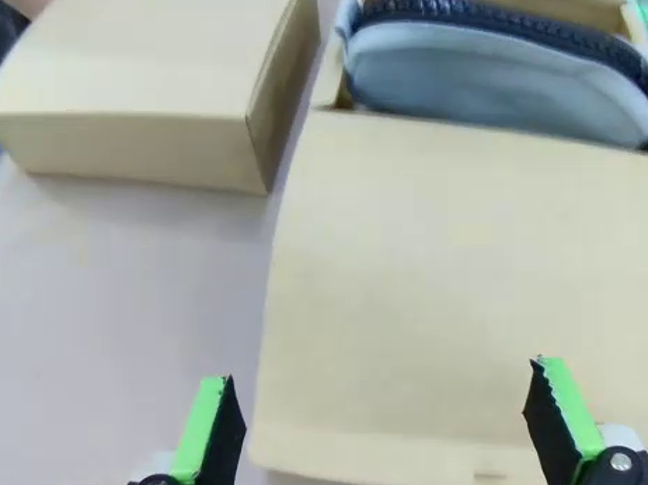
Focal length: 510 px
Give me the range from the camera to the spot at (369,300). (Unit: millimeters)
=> 248 millimeters.
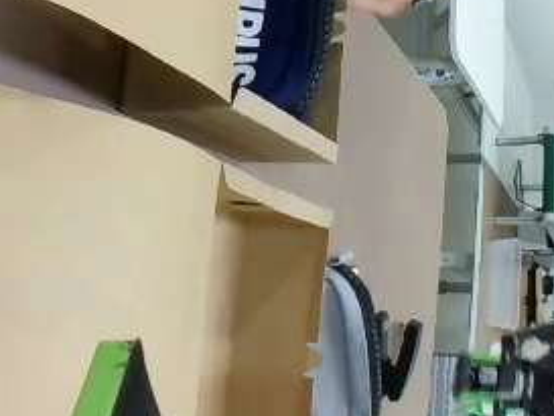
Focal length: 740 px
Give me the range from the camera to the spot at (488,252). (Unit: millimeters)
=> 2167 millimeters.
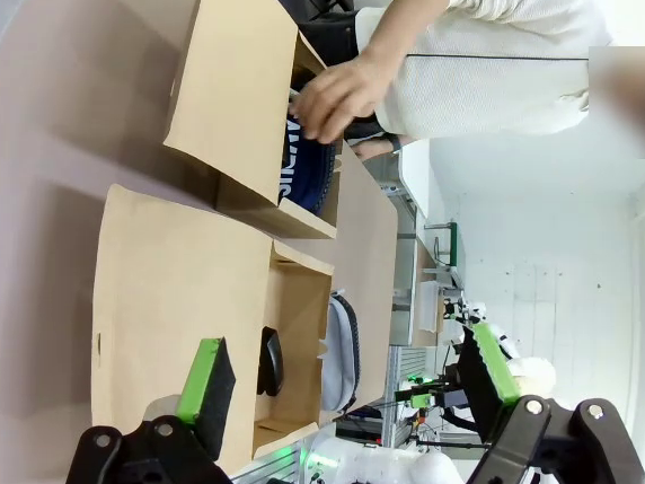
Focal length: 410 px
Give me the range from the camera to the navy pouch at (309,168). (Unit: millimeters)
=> 573 millimeters.
